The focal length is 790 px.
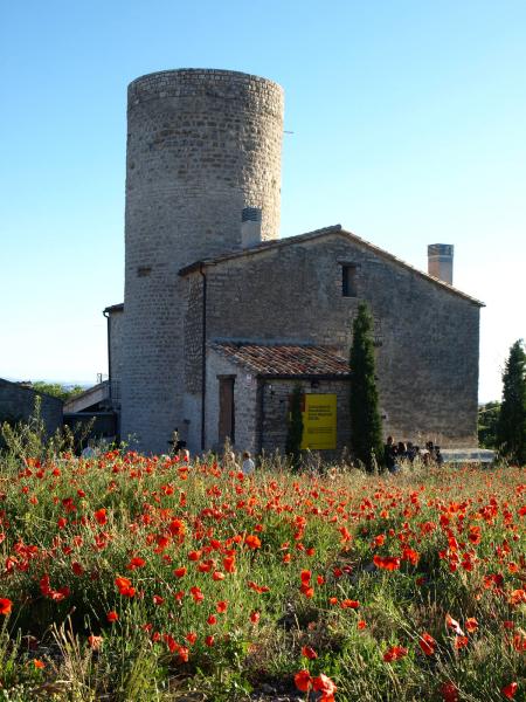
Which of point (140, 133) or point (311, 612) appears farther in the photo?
point (140, 133)

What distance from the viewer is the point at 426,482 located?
1096 cm

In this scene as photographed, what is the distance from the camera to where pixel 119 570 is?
498cm

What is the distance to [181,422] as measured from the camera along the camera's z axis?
2125cm

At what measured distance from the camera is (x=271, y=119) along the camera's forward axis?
22.0m

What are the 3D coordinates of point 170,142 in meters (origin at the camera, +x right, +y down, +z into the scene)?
(-2.50, -5.61, 21.27)

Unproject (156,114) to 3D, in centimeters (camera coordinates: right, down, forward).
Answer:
(-290, -642, 2147)

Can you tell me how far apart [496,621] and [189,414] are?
648 inches

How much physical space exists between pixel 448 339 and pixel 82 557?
17592 mm

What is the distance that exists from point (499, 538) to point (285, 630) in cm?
221

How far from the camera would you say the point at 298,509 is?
7.08 meters

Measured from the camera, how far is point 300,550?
20.1ft

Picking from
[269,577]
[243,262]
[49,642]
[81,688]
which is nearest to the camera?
[81,688]

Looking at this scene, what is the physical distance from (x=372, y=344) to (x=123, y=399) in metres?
7.98

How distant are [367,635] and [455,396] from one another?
17.8 m

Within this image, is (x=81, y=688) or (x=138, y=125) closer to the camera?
(x=81, y=688)

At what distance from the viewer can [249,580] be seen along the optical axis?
5309 millimetres

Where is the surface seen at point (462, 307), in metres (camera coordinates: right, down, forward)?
(5.47, -1.20, 21.72)

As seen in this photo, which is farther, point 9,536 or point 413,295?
point 413,295

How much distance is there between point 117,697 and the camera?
380 centimetres

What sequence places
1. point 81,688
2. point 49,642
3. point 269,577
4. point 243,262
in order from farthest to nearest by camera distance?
point 243,262
point 269,577
point 49,642
point 81,688

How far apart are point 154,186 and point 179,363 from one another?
486 cm

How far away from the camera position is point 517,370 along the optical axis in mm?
20031
